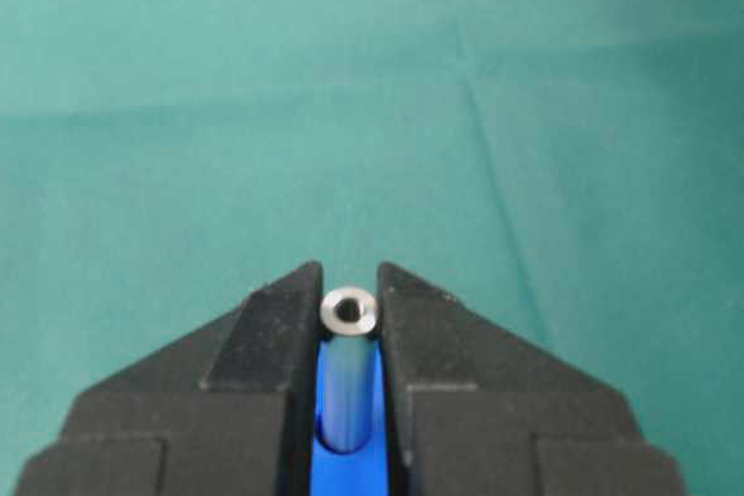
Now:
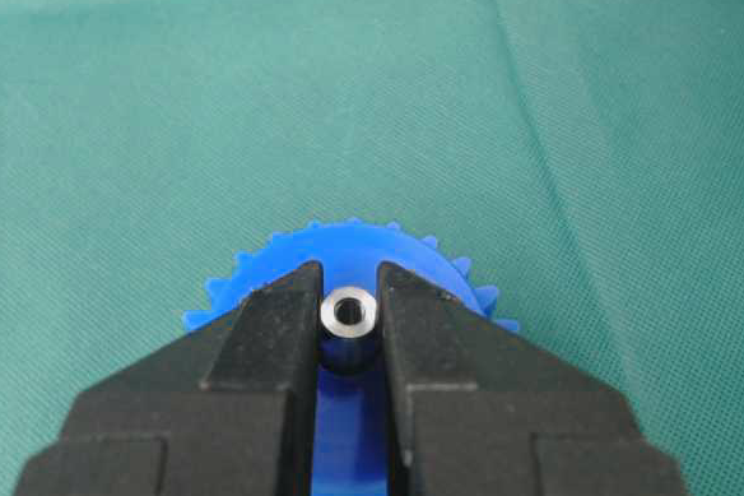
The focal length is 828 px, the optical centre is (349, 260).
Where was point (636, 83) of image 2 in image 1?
[602, 188]
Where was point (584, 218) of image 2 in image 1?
[554, 310]
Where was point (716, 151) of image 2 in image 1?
[672, 250]
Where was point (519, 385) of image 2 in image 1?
on the gripper
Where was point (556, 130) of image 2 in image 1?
[530, 230]
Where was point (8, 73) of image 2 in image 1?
[43, 171]
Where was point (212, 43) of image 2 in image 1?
[225, 147]
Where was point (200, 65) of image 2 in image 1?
[215, 167]
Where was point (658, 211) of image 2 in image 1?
[619, 304]
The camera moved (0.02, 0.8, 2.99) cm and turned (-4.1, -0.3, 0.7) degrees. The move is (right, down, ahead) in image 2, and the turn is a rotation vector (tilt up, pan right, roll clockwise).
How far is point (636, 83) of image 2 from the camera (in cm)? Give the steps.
Match in image 1: (602, 188)
Lens distortion: small
With the camera's turn undone = (602, 188) rotated by (4.1, 0.3, -0.7) degrees = (608, 124)
Parallax in y = 124 - 83 = 41 px
Pixels from centre = 124 - 260 = -136 px
Depth = (focal length × move down - pixels from centre × move ahead) / parallax = (828 × 0.8 - (-136) × 2.99) / 41 = (662.4 - (-406.64)) / 41 = 1069.04 / 41 = 26.1 cm
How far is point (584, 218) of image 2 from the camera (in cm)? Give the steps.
Match in image 1: (554, 310)
Lens distortion: small
With the camera's turn undone = (554, 310) rotated by (4.1, 0.3, -0.7) degrees = (559, 248)
Parallax in y = 248 - 218 = 30 px
Pixels from centre = 248 - 260 = -12 px
Depth = (focal length × move down - pixels from centre × move ahead) / parallax = (828 × 0.8 - (-12) × 2.99) / 30 = (662.4 - (-35.88)) / 30 = 698.28 / 30 = 23.3 cm
